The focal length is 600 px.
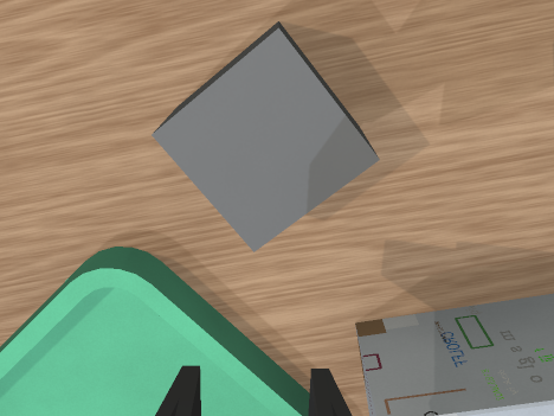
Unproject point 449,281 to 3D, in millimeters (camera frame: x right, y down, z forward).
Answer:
(63, 27, 223)

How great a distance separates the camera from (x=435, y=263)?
8.69 inches

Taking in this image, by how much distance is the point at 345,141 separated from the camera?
16.1 cm

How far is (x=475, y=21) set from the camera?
0.633ft

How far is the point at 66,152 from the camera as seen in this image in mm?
207

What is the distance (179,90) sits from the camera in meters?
0.200

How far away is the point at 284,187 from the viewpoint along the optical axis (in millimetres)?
165

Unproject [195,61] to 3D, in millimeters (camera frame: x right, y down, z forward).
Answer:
(-27, -48, 197)

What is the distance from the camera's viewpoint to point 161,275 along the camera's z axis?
21.3 cm

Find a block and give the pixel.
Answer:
[265, 139]

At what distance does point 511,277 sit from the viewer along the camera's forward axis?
0.222m
